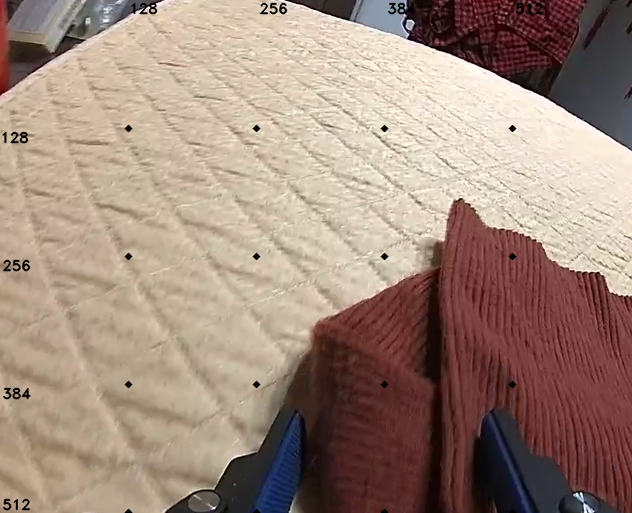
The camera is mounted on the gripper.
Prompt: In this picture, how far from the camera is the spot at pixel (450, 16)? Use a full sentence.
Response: In camera coordinates, the spot at pixel (450, 16) has a depth of 940 millimeters.

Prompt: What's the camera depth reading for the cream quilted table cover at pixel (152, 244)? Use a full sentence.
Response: By my estimate, the cream quilted table cover at pixel (152, 244) is 167 millimeters from the camera.

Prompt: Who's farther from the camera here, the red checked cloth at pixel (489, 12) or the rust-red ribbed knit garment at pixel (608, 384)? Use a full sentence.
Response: Of the red checked cloth at pixel (489, 12) and the rust-red ribbed knit garment at pixel (608, 384), the more distant from the viewpoint is the red checked cloth.

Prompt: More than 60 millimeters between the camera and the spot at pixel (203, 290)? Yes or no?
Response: Yes

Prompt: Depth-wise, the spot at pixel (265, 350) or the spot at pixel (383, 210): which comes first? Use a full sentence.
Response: Between the spot at pixel (265, 350) and the spot at pixel (383, 210), the lens is nearest to the spot at pixel (265, 350).

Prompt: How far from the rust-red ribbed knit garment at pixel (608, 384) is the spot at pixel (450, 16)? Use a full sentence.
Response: Between the spot at pixel (450, 16) and the rust-red ribbed knit garment at pixel (608, 384), the distance is 1056 millimeters.

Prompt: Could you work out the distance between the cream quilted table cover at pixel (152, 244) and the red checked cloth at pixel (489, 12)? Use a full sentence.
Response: The actual distance between the cream quilted table cover at pixel (152, 244) and the red checked cloth at pixel (489, 12) is close to 1088 millimeters.

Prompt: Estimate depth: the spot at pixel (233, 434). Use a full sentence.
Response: The camera is separated from the spot at pixel (233, 434) by 120 millimeters.

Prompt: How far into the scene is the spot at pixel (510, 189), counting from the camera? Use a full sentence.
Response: In this image, the depth of the spot at pixel (510, 189) is roughly 285 millimeters.

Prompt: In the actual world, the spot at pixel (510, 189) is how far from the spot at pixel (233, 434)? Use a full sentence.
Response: Taking depth into account, the spot at pixel (510, 189) and the spot at pixel (233, 434) are 254 millimeters apart.

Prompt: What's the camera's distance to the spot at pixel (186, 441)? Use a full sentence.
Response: The estimated depth of the spot at pixel (186, 441) from the camera is 115 millimeters.

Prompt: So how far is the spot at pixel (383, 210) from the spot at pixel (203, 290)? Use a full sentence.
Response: The real-world distance between the spot at pixel (383, 210) and the spot at pixel (203, 290) is approximately 107 millimeters.

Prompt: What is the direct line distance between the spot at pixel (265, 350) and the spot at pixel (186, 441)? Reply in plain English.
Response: Straight-line distance, the spot at pixel (265, 350) to the spot at pixel (186, 441): 43 millimeters.

